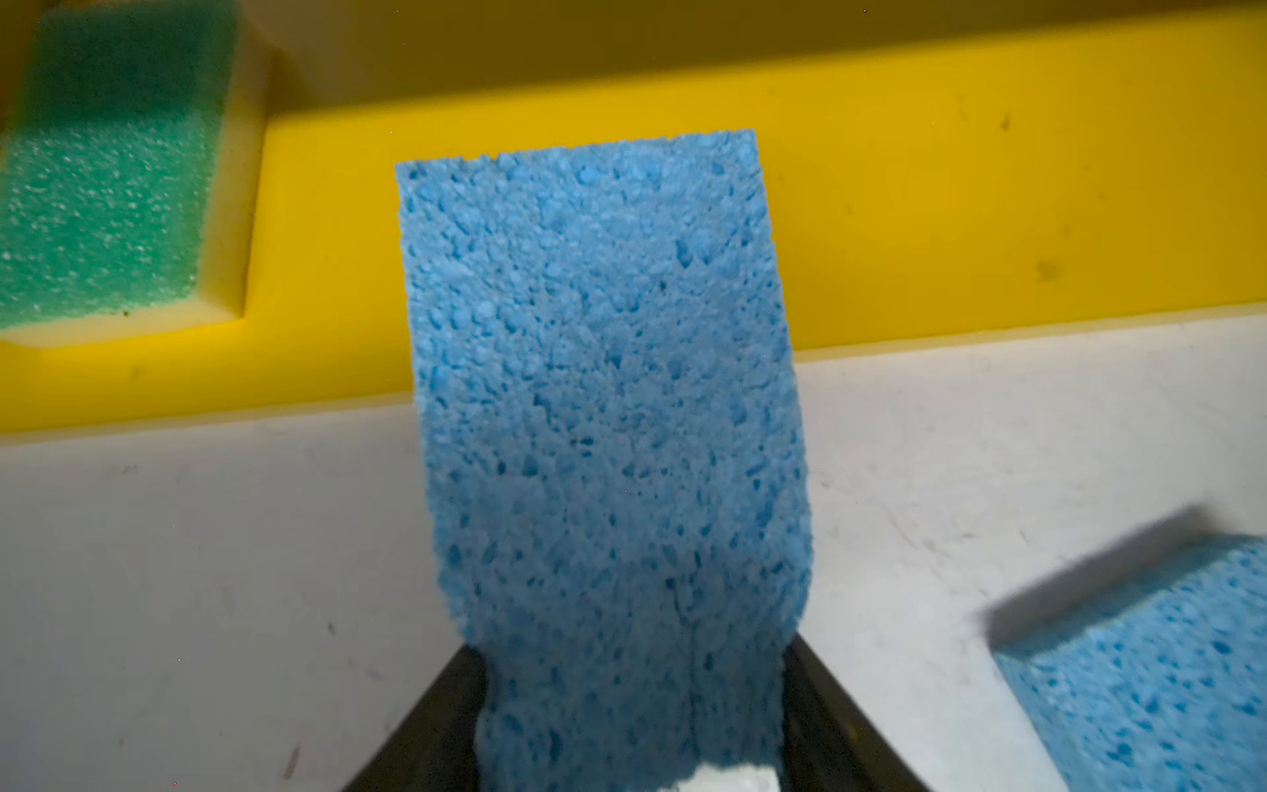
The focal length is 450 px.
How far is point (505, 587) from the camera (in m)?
0.082
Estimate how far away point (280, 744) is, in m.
0.125
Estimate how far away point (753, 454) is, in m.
0.087
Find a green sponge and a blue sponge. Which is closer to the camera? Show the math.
Green sponge: at (134, 138), depth ≈ 14.1 cm
Blue sponge: at (614, 441), depth ≈ 8.6 cm
Comparison: 8.6 < 14.1
Closer to the camera: blue sponge
